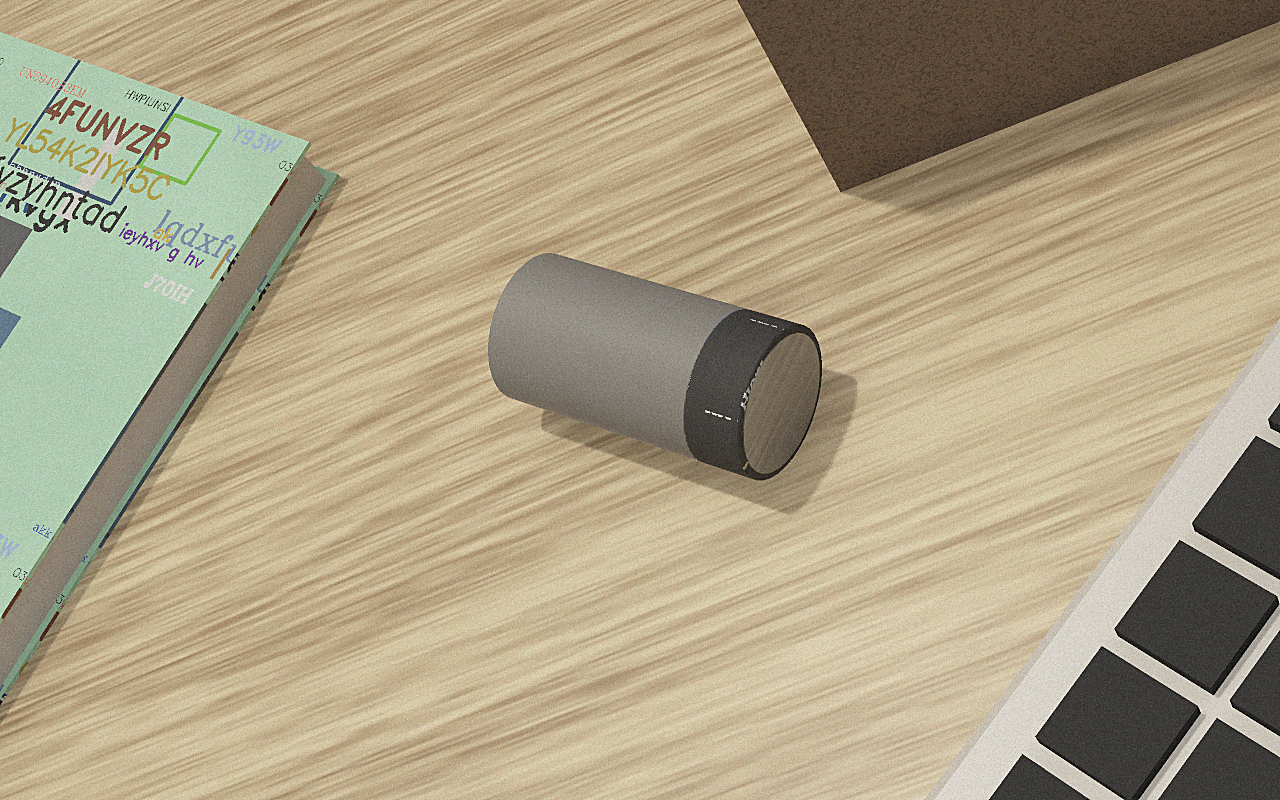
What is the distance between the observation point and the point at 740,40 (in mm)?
396

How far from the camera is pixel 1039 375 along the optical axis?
0.34 m

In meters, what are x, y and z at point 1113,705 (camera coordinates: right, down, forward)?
(0.066, 0.042, 0.296)

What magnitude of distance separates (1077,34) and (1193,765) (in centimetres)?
12.4

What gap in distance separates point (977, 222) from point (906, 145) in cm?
1.8

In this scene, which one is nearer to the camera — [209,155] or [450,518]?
[450,518]

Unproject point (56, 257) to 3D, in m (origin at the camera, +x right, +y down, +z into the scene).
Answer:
(-0.114, -0.028, 0.418)

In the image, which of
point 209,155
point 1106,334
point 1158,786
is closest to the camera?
point 1158,786

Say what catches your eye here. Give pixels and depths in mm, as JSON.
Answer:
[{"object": "battery", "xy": [656, 364], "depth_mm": 339}]

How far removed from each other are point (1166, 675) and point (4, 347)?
0.23 metres

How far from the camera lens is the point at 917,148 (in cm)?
36.6

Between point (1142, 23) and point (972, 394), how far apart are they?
6.7cm

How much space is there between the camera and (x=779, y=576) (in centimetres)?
34.3

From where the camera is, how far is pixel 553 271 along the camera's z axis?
356 mm

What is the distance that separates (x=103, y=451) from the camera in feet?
1.28

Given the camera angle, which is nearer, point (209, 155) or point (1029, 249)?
point (1029, 249)

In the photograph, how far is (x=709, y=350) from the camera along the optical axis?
1.102 ft

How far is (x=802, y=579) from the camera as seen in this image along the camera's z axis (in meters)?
0.34
